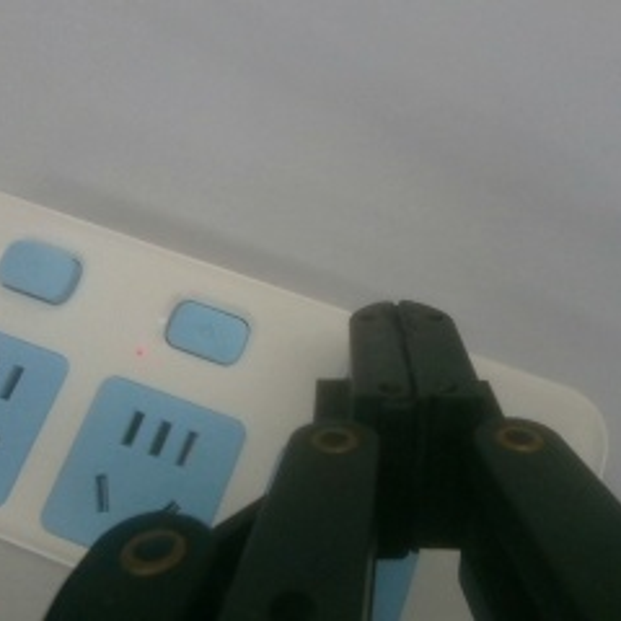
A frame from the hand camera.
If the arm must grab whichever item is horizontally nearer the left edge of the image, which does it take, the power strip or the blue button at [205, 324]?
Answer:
the power strip
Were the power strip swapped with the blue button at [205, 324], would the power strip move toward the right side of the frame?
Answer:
yes
